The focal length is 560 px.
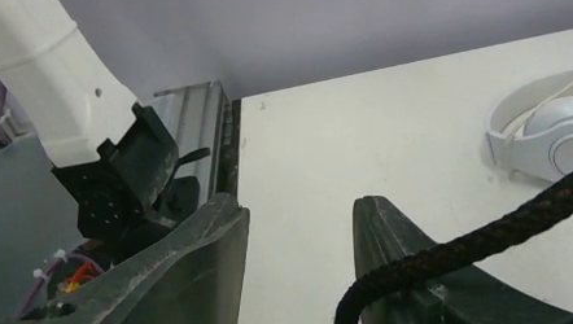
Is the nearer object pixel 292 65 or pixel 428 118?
pixel 428 118

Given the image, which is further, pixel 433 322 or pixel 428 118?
pixel 428 118

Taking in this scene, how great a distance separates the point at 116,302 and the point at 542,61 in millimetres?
658

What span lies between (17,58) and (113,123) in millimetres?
78

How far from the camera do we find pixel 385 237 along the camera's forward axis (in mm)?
107

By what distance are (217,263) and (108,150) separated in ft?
1.087

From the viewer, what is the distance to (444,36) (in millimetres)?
716

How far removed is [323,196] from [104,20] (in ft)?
1.206

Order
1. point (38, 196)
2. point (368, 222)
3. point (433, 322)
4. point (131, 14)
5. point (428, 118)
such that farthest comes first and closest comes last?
1. point (131, 14)
2. point (38, 196)
3. point (428, 118)
4. point (368, 222)
5. point (433, 322)

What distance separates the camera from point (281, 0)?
685 mm

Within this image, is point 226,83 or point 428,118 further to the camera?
point 226,83

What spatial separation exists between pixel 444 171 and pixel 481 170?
1.38 inches

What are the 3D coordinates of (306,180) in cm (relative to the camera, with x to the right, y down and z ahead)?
(2.1, 1.8, 57.4)

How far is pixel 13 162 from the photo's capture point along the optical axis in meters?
0.717

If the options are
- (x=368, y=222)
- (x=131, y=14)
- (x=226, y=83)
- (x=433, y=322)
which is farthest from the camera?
(x=226, y=83)

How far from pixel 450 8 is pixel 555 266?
0.378m

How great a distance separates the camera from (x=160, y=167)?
1.500ft

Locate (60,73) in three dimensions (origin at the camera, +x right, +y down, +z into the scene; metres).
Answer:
(-0.152, -0.060, 0.383)

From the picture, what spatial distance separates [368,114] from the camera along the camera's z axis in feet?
2.079

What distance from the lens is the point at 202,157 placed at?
23.22 inches

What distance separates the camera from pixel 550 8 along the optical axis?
27.23 inches

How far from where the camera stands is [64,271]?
0.543 m

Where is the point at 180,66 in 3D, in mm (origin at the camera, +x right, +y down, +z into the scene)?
(-139, -127, 746)
